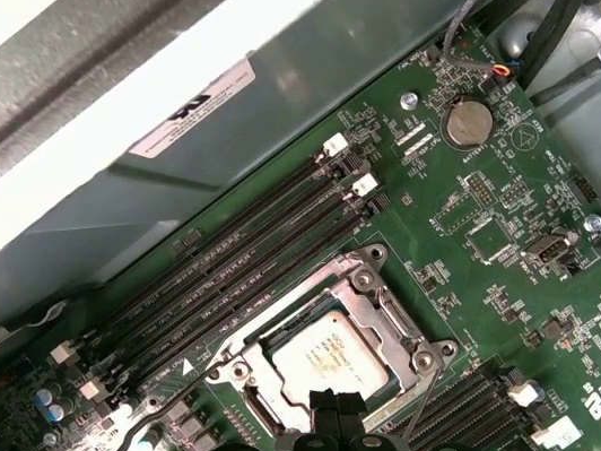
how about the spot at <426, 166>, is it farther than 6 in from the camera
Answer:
Yes
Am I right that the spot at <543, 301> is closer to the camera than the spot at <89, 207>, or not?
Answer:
No
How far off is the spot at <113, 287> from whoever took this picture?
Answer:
8.2 in
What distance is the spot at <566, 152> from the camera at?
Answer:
7.9 in
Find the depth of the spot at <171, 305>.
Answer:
8.1 in
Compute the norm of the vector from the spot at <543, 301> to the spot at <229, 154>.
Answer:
6.2 in
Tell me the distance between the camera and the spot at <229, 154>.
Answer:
6.0 in
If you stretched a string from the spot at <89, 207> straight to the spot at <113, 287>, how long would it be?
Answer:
4.5 in
